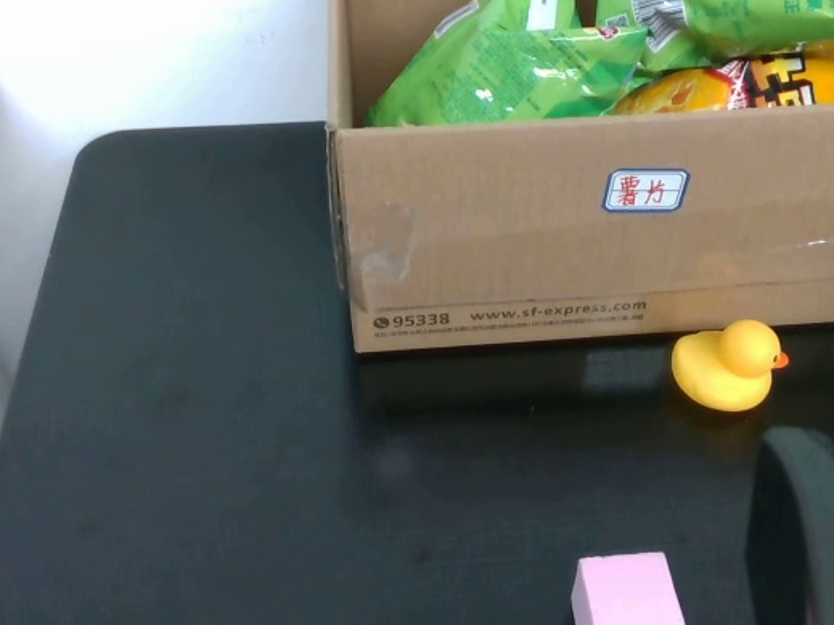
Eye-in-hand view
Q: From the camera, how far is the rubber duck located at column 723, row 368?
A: The depth is 19.4 inches.
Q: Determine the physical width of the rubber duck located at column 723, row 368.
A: Around 2.1 inches across.
